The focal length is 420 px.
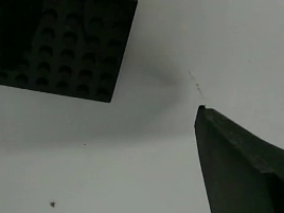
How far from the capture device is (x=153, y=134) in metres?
0.183

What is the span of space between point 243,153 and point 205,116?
0.037m

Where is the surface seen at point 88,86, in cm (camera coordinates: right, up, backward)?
(-2.1, 0.8, -16.1)

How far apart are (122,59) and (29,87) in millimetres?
39

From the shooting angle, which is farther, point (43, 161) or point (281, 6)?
point (43, 161)

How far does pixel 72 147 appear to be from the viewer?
0.189m

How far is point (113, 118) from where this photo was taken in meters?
0.175

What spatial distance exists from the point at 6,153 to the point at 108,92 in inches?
2.49

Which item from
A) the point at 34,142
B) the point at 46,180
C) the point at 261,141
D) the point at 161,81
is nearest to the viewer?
the point at 261,141

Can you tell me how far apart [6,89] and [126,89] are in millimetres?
48

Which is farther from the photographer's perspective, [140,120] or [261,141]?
[140,120]

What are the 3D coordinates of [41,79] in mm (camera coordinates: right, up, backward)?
(-39, 10, -158)

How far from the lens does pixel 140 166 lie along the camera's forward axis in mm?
199

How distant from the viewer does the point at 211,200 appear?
0.438 ft

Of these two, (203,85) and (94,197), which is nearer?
(203,85)

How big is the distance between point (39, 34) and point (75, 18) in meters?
0.015

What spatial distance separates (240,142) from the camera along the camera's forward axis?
0.108m

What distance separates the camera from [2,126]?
0.179 m

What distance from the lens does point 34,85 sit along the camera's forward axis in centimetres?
16.0

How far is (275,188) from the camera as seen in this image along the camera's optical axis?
82 millimetres

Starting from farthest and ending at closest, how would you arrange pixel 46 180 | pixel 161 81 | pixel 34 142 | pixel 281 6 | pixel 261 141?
pixel 46 180 → pixel 34 142 → pixel 161 81 → pixel 281 6 → pixel 261 141

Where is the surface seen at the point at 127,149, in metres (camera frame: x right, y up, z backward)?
(-0.007, -0.019, -0.190)
